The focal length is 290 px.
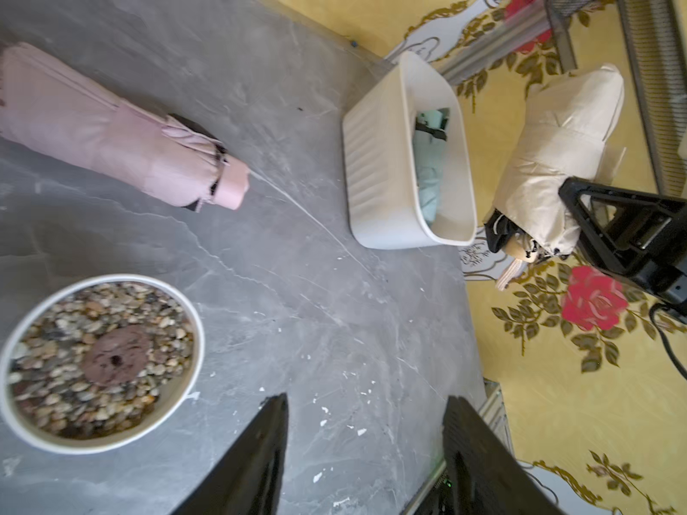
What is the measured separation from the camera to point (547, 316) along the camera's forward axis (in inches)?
24.10

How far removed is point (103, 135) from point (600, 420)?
892mm

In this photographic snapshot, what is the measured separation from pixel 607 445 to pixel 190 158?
0.875 metres

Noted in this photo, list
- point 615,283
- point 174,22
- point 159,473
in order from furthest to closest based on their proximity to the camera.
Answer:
1. point 615,283
2. point 174,22
3. point 159,473

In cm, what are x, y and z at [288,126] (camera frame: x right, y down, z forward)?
(-7.3, -16.7, 39.1)

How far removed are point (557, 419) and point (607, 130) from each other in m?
0.659

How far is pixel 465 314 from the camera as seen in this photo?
0.648 metres

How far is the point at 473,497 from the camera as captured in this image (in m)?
0.075

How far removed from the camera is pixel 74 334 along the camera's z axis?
177 mm

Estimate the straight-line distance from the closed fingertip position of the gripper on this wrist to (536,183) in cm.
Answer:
24.0

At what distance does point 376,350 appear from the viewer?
17.46 inches

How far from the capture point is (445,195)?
1.519ft

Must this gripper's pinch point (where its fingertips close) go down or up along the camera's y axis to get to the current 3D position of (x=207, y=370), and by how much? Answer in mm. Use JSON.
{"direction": "down", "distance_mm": 54}

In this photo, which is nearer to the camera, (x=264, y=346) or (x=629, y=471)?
(x=264, y=346)

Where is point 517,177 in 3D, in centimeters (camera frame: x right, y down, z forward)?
(15.9, -6.9, 25.0)

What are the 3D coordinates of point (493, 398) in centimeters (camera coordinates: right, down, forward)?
(36.7, 31.9, 68.2)

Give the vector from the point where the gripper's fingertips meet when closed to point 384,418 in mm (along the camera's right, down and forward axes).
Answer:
(56, 177, 338)

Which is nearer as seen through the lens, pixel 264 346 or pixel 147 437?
pixel 147 437

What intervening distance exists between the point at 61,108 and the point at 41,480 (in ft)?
0.781

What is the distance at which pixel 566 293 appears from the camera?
580 mm

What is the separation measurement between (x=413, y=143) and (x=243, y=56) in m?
0.243

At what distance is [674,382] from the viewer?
19.05 inches

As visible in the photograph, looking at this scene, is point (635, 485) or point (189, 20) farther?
point (635, 485)

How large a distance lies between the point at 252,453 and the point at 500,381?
0.805m

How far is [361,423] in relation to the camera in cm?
40.4

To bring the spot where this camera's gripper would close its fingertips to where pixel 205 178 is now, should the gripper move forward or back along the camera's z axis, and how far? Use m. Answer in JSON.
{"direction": "forward", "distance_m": 0.163}

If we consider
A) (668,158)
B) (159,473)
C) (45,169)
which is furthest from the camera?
(668,158)
